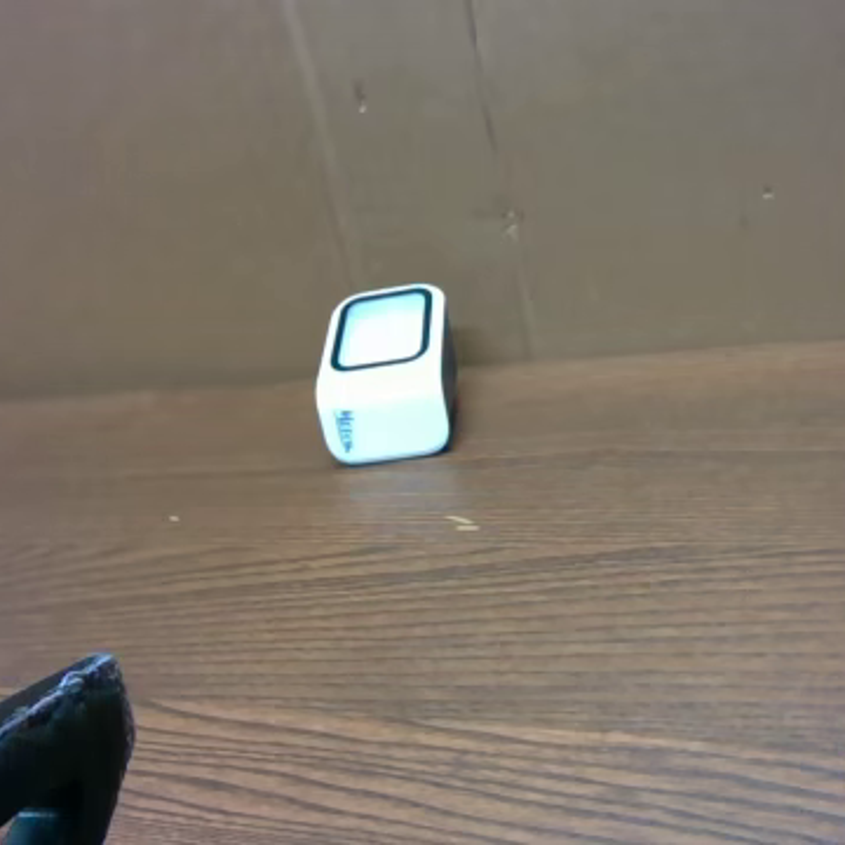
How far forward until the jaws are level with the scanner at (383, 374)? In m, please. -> 0.419
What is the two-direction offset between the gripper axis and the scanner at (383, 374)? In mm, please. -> 78 left; 119 down
